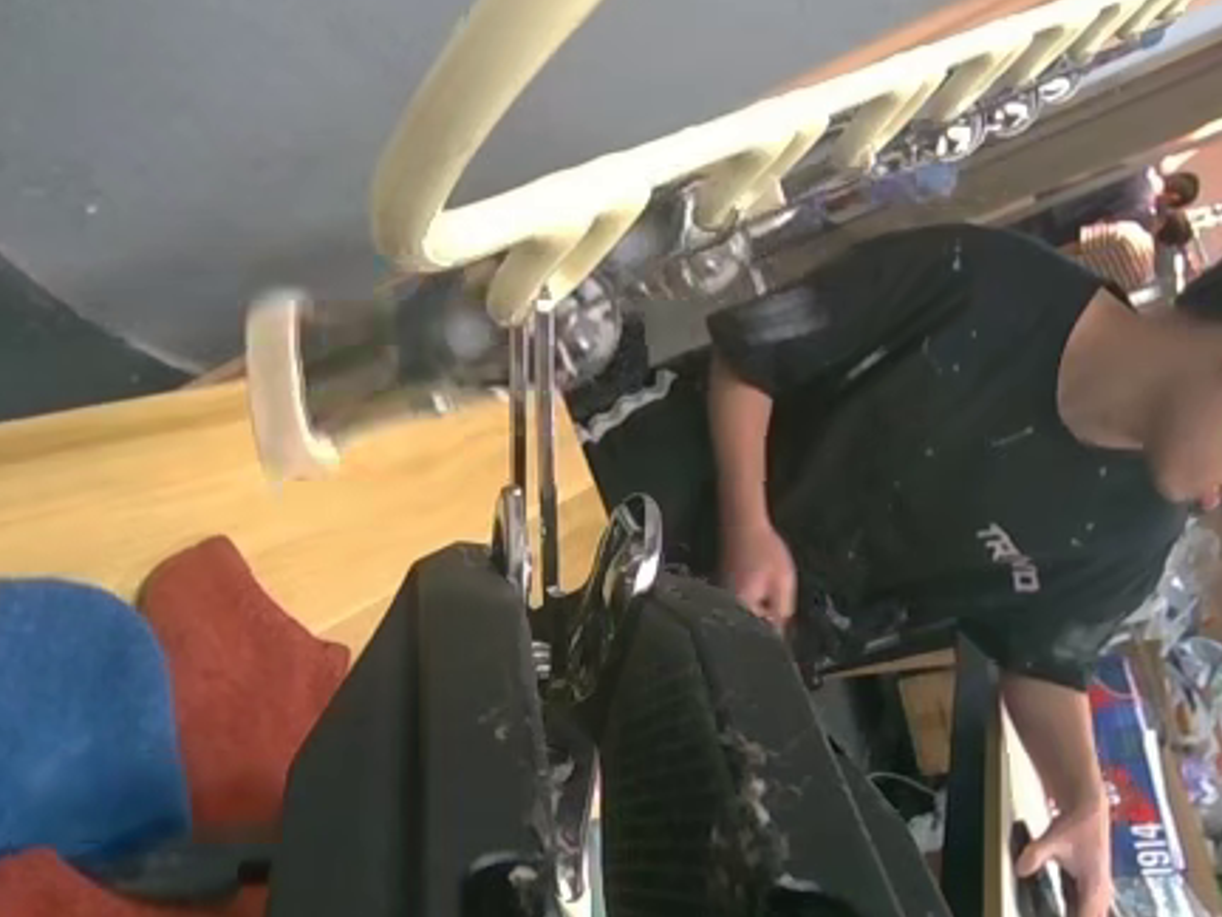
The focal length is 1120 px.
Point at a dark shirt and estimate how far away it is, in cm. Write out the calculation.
Pixel: (932, 496)
Edges: (876, 238), (1037, 673)
Apparent size = √((1037 − 876)² + (673 − 238)²) = 464 px
Real size ≈ 43.8 cm
Distance from the camera = focal length × real size ÷ apparent size = 1120 × 43.8 ÷ 464 = 105.7 cm
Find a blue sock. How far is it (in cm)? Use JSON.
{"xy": [52, 751], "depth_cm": 29.4}
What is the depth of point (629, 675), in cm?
8.8
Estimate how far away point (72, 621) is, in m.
0.31
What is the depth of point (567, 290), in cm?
11.3
